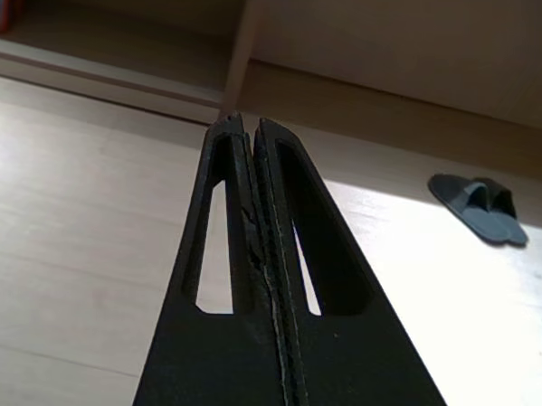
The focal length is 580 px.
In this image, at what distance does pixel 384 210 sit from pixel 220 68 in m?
0.641

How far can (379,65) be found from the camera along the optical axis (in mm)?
2048

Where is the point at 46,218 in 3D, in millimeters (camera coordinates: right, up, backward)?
(-445, -31, -1129)

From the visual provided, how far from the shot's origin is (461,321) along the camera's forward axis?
49.42 inches

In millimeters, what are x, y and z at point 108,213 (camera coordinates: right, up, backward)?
(-338, -22, -1194)

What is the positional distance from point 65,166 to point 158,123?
33.1 cm

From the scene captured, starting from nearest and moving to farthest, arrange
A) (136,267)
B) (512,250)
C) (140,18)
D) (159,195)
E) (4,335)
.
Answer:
(4,335)
(136,267)
(159,195)
(512,250)
(140,18)

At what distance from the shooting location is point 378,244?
1.385 meters

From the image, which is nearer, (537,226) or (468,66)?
(537,226)

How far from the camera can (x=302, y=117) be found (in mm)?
1788

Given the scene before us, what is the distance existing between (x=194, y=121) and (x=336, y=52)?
67.9 centimetres

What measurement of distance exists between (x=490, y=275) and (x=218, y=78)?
0.879m

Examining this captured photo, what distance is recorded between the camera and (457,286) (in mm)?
1349

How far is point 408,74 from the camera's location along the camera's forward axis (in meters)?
2.073

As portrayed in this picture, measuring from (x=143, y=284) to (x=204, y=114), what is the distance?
2.086 ft

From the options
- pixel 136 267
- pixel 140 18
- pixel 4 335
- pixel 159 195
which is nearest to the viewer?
pixel 4 335

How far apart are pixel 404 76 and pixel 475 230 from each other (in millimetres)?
740

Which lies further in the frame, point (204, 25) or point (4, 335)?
point (204, 25)

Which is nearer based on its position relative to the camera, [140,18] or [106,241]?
[106,241]

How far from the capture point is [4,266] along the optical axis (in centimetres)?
100.3

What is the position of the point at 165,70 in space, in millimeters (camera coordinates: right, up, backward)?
(-301, 379, -1626)

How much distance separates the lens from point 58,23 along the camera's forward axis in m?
1.681

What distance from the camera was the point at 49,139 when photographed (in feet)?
4.378
